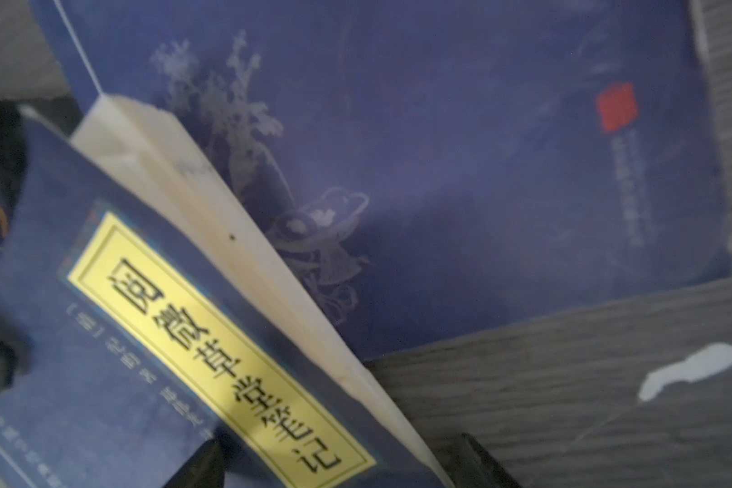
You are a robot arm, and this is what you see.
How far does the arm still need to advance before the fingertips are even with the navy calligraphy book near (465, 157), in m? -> 0.014 meters along the approach axis.
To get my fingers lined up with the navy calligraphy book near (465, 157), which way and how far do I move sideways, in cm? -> 3.0 centimeters to the right or so.
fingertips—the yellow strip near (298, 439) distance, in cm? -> approx 2.5 centimeters
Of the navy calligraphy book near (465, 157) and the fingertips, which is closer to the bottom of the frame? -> The fingertips are closer to the bottom edge than the navy calligraphy book near (465, 157).
